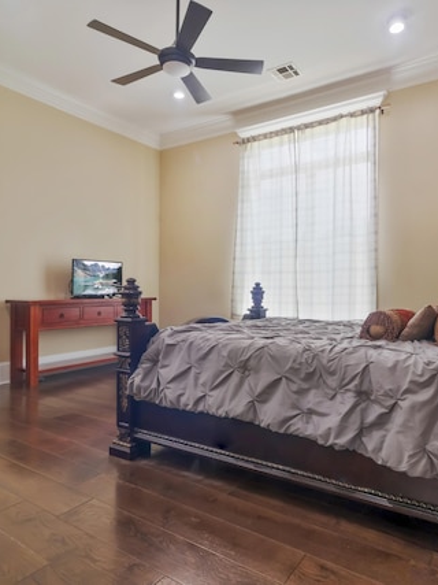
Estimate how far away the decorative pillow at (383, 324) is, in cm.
220.5
